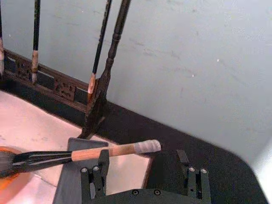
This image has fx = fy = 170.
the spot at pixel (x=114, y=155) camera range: 8.5 inches
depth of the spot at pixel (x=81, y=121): 14.7 inches
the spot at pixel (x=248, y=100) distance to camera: 15.6 inches
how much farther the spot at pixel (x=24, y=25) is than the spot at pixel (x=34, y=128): 6.6 inches
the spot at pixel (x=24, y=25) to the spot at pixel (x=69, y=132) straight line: 14.7 inches
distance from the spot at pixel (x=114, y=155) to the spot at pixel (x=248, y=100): 14.0 inches
